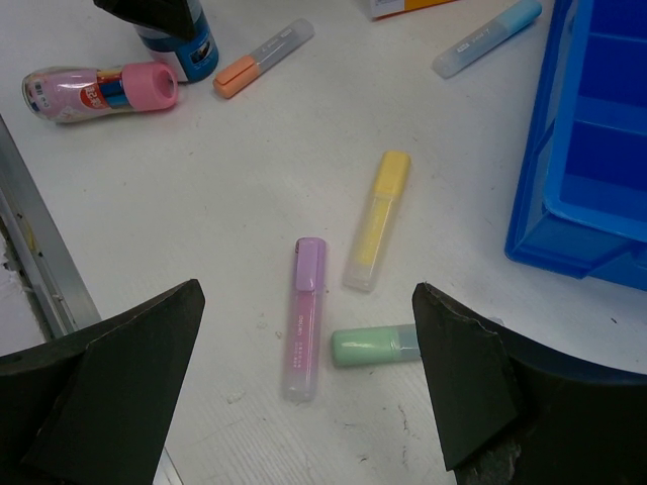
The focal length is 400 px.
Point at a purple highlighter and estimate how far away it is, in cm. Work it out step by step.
Pixel: (304, 332)
Opposite edges: (299, 401), (311, 237)
Size in pixels = sqrt((311 - 299)^2 + (401 - 237)^2) = 164 px
Actual size ≈ 11.7 cm
Distance from the camera = focal length * actual size / size in pixels = 400 * 11.7 / 164 = 28.5 cm
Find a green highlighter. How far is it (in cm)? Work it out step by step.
Pixel: (380, 344)
Opposite edges: (374, 327), (377, 363)
Size in pixels = sqrt((377 - 374)^2 + (363 - 327)^2) = 36 px
Actual size ≈ 2.4 cm
Distance from the camera = focal length * actual size / size in pixels = 400 * 2.4 / 36 = 26.7 cm
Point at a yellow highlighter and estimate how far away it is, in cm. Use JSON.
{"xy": [369, 247], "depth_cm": 29.5}
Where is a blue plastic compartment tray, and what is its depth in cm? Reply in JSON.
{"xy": [578, 224], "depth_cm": 21.6}
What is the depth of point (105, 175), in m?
0.37
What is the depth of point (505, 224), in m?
0.31
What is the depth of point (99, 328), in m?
0.10
